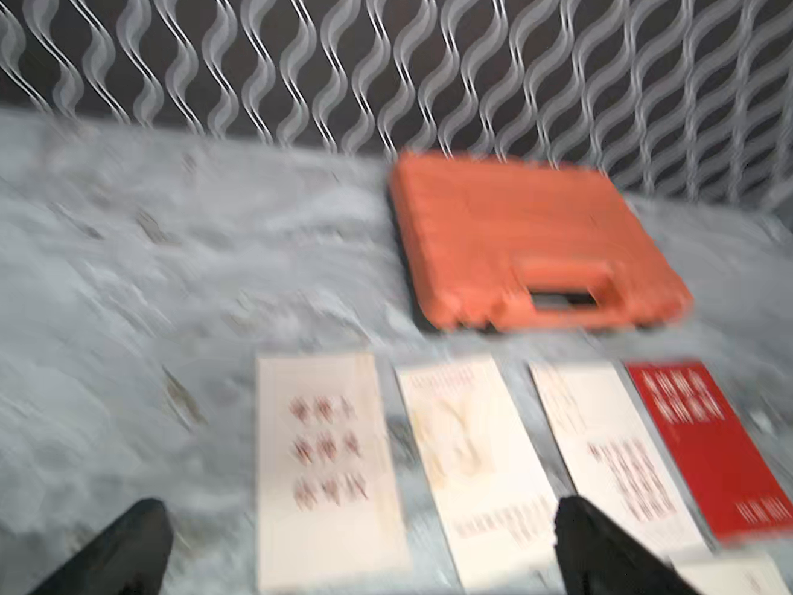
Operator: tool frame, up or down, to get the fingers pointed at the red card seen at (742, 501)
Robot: down
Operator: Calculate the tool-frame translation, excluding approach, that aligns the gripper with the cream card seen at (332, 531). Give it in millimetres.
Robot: 21 millimetres left and 156 millimetres down
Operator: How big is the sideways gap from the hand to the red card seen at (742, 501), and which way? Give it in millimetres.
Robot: 310 millimetres right
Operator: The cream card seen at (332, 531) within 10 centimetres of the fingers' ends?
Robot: nope
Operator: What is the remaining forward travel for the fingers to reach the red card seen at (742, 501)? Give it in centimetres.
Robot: around 16.2 centimetres
